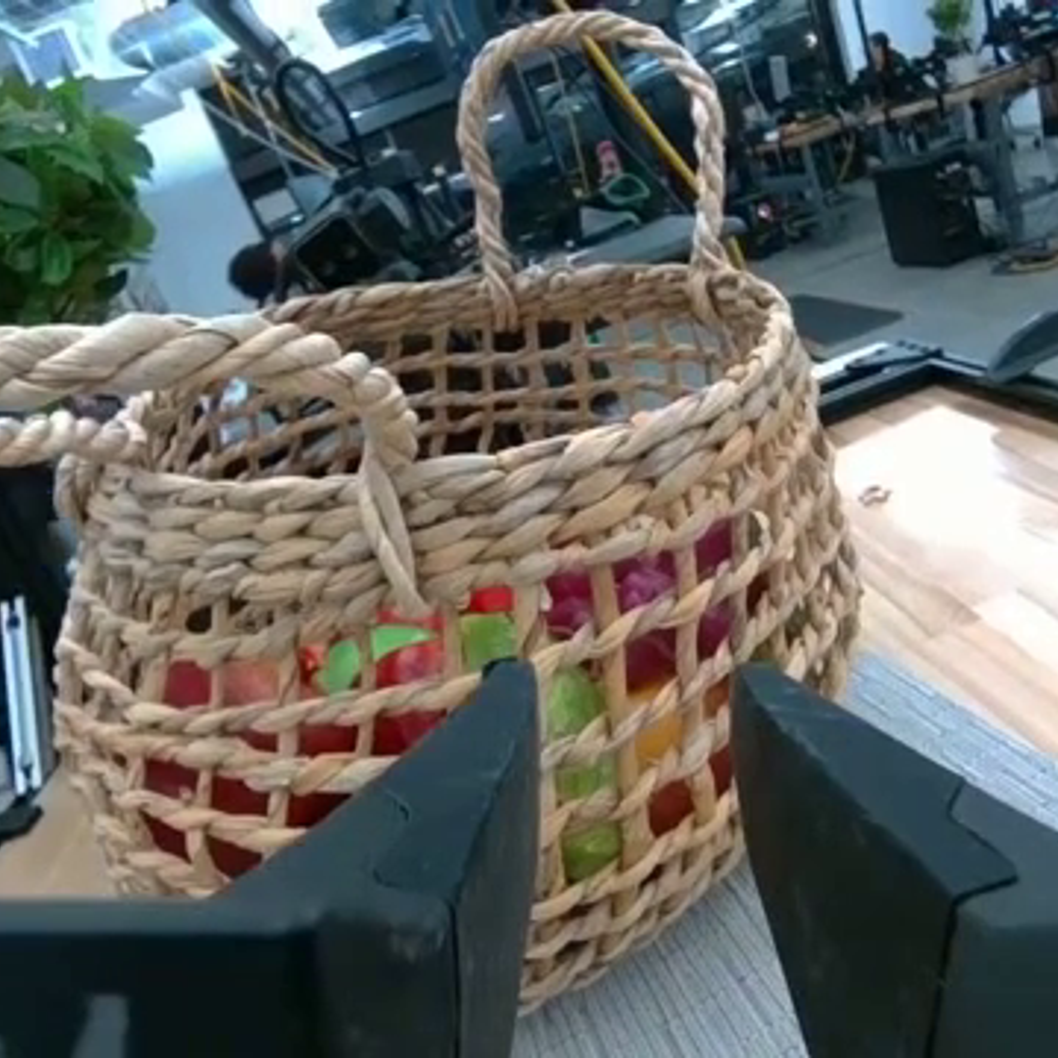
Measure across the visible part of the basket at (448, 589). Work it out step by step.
Physical size ≈ 21.9 cm
Edge pixels: (59, 735), (815, 381)
Size in the image = √((815 - 59)² + (735 - 381)²) = 835 px
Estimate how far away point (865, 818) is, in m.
0.070
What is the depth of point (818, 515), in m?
0.260
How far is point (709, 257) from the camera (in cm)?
37.1
